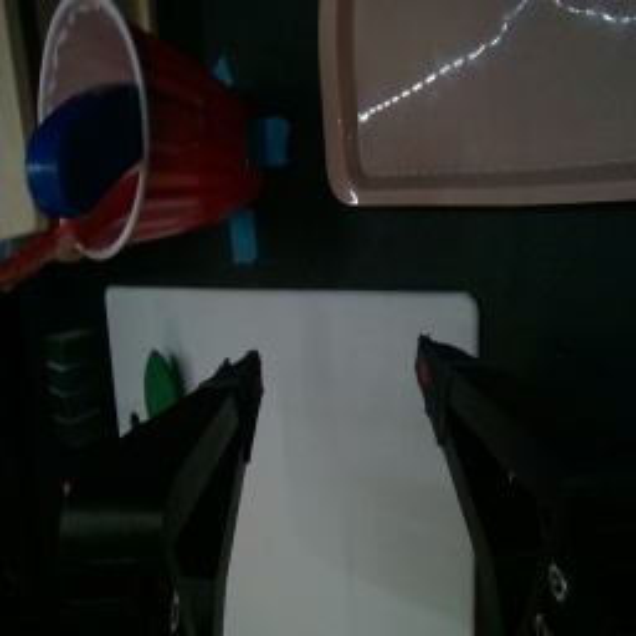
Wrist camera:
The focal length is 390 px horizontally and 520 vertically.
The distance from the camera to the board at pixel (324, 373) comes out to 10.2 inches.
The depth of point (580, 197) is 6.8 inches.
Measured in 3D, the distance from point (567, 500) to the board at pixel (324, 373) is 7.6 inches.
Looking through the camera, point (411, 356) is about 8.8 inches away.
